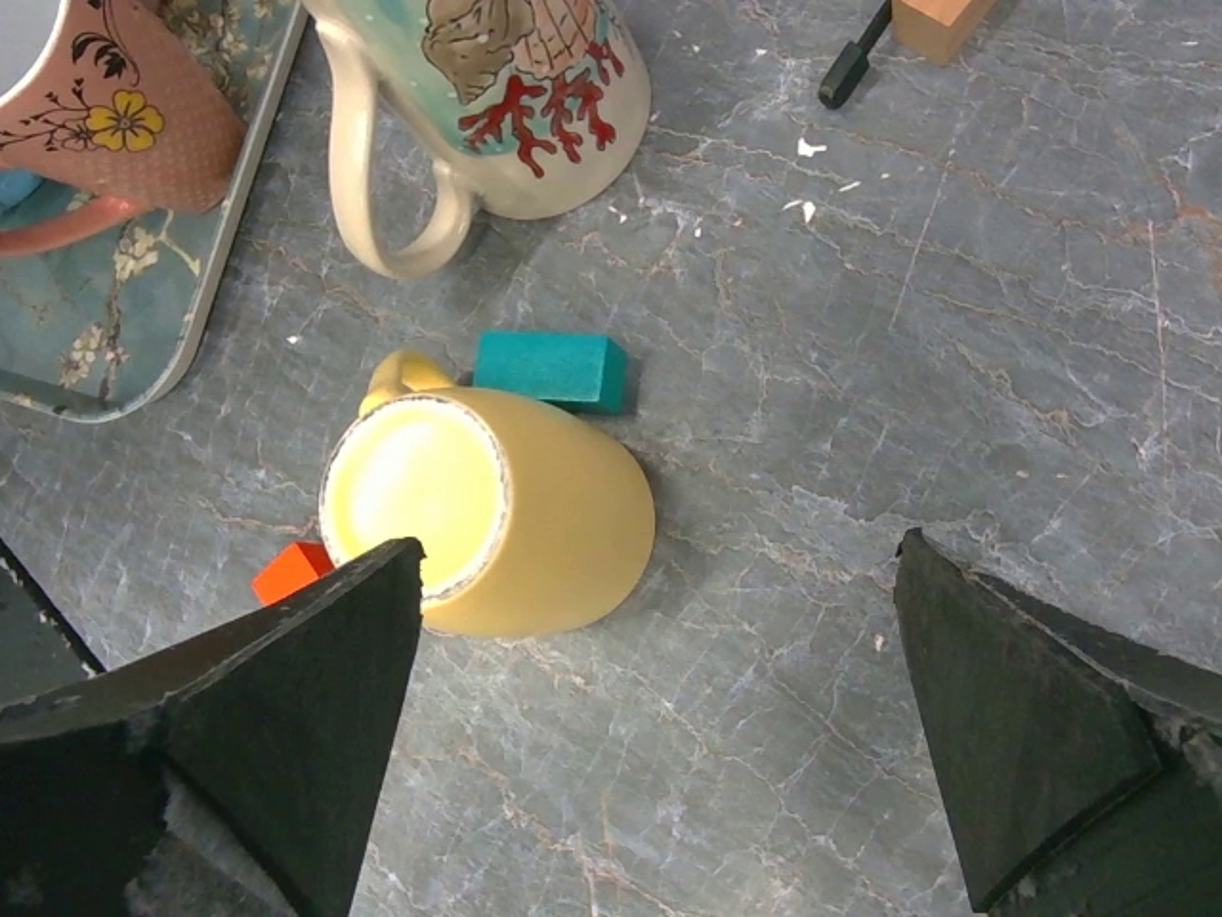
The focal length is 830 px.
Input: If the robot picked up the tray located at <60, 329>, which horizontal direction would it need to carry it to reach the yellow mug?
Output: Right.
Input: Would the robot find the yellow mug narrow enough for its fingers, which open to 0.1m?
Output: Yes.
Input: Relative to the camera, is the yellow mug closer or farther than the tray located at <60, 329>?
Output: Closer.
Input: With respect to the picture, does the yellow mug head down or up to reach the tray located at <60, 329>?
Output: Up.
